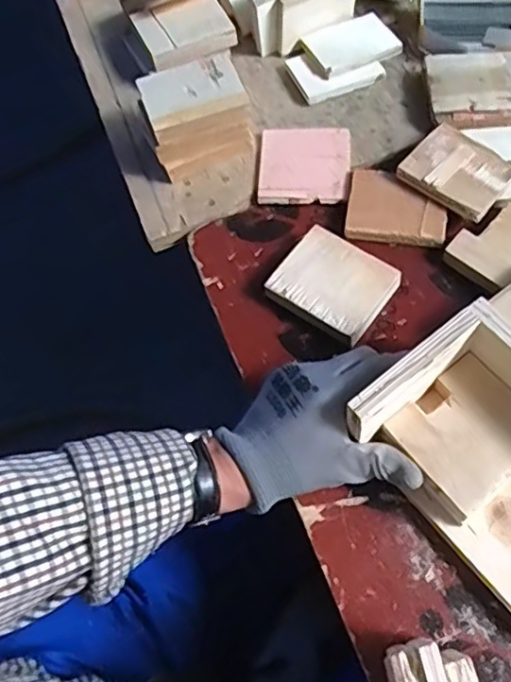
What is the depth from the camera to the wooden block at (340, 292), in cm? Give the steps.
Edges: (285, 256), (380, 313)
Actual size parallel to the image plane ≈ 9.5 cm
Size in pixels = √((380 − 285)² + (313 − 256)²) = 111 px
Focal length ≈ 610 px
Depth = focal length × actual size / size in pixels = 610 × 9.5 / 111 = 52.2 cm
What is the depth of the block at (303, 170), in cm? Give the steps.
Edges: (258, 165), (350, 165)
Actual size parallel to the image plane ≈ 9.0 cm
Size in pixels = 350 − 258 = 92 px
Depth = focal length × actual size / size in pixels = 610 × 9.0 / 92 = 59.7 cm
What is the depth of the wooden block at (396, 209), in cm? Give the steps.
Edges: (345, 214), (447, 215)
Actual size parallel to the image plane ≈ 9.5 cm
Size in pixels = √((447 − 345)² + (215 − 214)²) = 102 px
Depth = focal length × actual size / size in pixels = 610 × 9.5 / 102 = 56.8 cm
